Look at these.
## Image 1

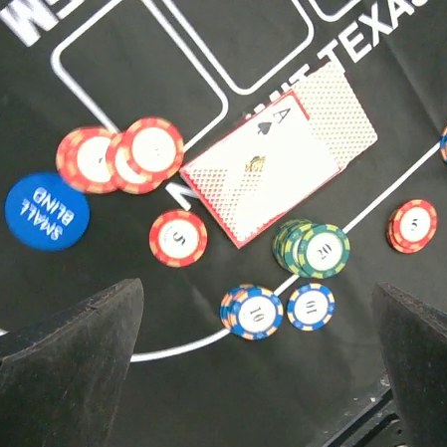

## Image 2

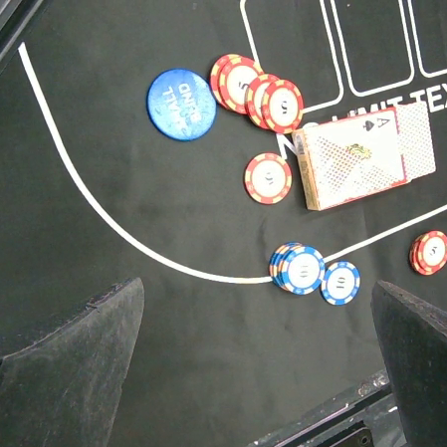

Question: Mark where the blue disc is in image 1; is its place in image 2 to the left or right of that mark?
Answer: right

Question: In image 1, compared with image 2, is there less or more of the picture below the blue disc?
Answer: less

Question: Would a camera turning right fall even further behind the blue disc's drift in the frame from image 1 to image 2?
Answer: no

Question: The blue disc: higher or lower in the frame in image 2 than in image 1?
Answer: higher

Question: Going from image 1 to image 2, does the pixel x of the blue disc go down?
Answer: no

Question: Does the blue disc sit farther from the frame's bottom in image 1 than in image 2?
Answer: no

